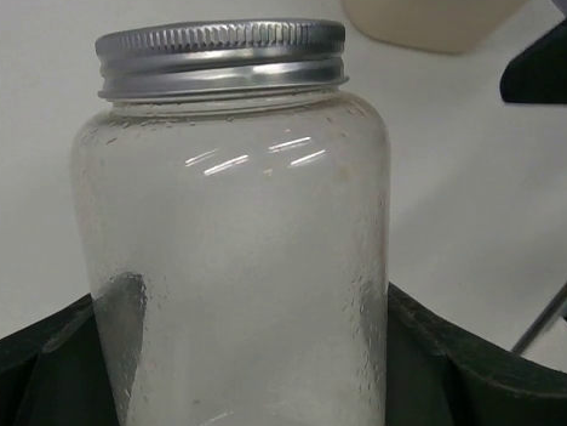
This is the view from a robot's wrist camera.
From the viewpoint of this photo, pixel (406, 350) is 0.107 m away.
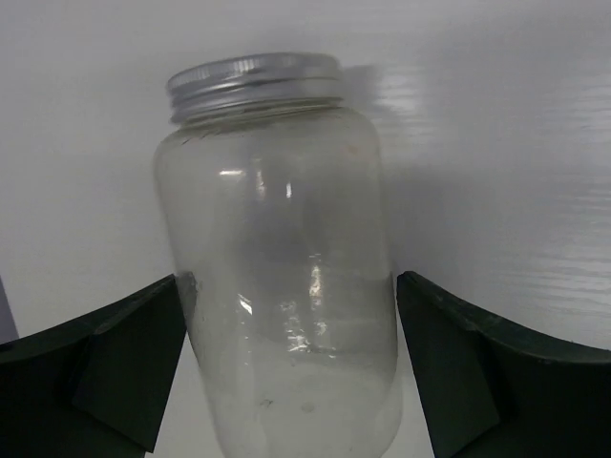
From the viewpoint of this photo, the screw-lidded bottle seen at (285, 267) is 0.127 m away.
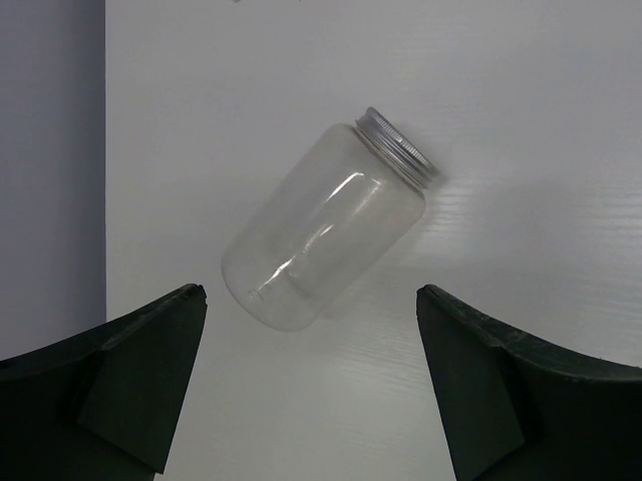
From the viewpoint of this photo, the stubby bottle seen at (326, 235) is 0.223 m away.
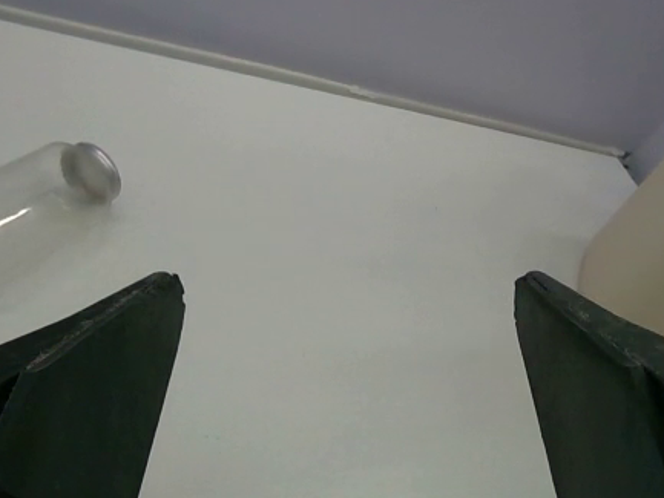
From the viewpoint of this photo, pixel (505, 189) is 0.793 m away.
